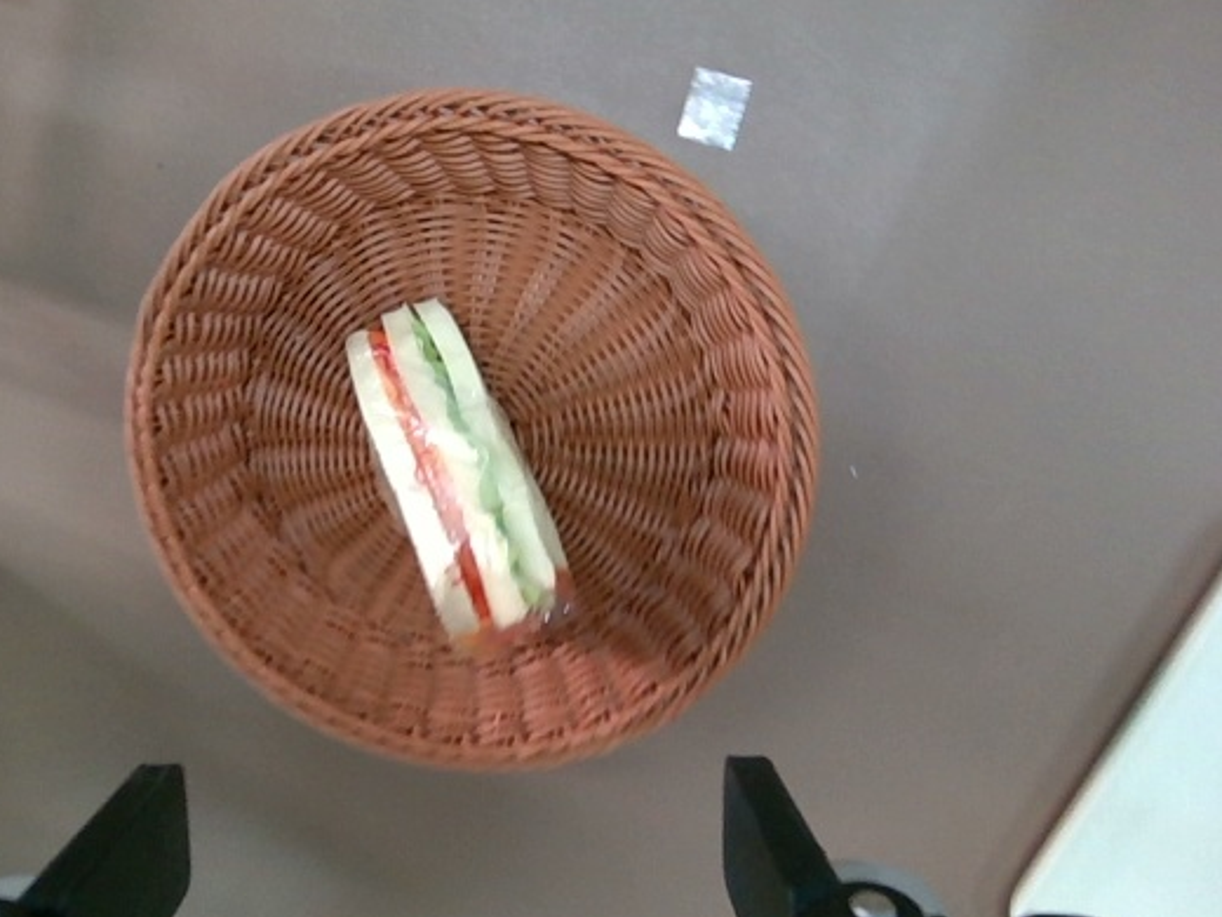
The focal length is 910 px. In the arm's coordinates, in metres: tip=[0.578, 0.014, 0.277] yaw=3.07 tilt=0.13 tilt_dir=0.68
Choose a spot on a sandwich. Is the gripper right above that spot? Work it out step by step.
Sandwich: pixel (457, 478)
Where the gripper would land: (541, 407)
Gap right in the image ≈ -0.027 m
Gap up in the image ≈ -0.011 m
Image right, in the arm's axes = (cos(yaw), sin(yaw)) = (cos(3.07), sin(3.07)) = (-0.997, 0.072)
Image up, in the arm's axes = (-sin(yaw), cos(yaw)) = (-0.072, -0.997)
Move = gap right * image right + gap up * image up = -0.027 * (-0.997, 0.072) + (-0.011) * (-0.072, -0.997) = (0.028, 0.009) m
Goal = tip + move = (0.578, 0.014) + (0.028, 0.009) = (0.606, 0.023) m
Length of the move = sqrt(0.028^2 + 0.009^2) = 0.029 m
Lined up (within 0.02 m)? 0.029 >= 0.02, so no
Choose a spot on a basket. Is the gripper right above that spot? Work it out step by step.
Basket: pixel (699, 332)
Where the gripper would land: (541, 407)
Gap right in the image ≈ 0.071 m
Gap up in the image ≈ 0.034 m
Image right, in the arm's axes = (cos(yaw), sin(yaw)) = (cos(3.07), sin(3.07)) = (-0.997, 0.072)
Image up, in the arm's axes = (-sin(yaw), cos(yaw)) = (-0.072, -0.997)
Move = gap right * image right + gap up * image up = 0.071 * (-0.997, 0.072) + 0.034 * (-0.072, -0.997) = (-0.073, -0.029) m
Goal = tip + move = (0.578, 0.014) + (-0.073, -0.029) = (0.505, -0.015) m
Length of the move = sqrt((-0.073)^2 + (-0.029)^2) = 0.079 m
Lined up (within 0.02 m)? 0.079 >= 0.02, so no
